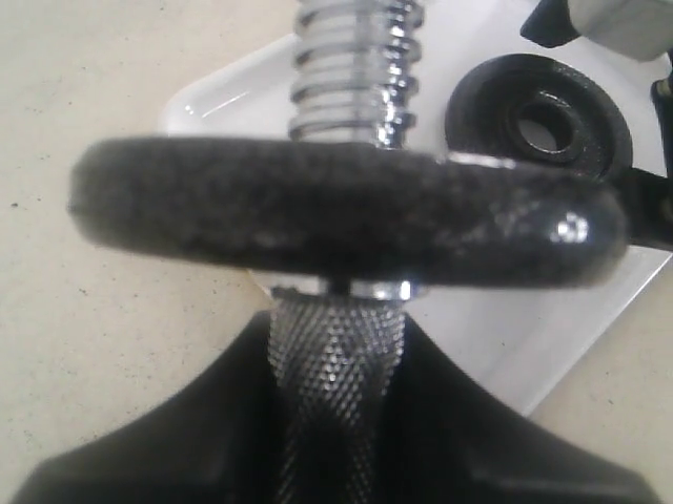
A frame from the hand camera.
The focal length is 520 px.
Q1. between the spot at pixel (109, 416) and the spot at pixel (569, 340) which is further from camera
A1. the spot at pixel (569, 340)

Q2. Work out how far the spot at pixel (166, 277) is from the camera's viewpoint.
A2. 0.219 meters

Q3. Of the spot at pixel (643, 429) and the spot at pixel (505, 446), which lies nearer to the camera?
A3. the spot at pixel (505, 446)

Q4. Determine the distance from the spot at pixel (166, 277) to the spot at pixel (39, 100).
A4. 0.111 meters

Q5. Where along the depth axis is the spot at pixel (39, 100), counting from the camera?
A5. 0.248 meters

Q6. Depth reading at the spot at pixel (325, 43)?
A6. 0.084 meters

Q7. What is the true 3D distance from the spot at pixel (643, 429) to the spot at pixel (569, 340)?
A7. 0.044 meters

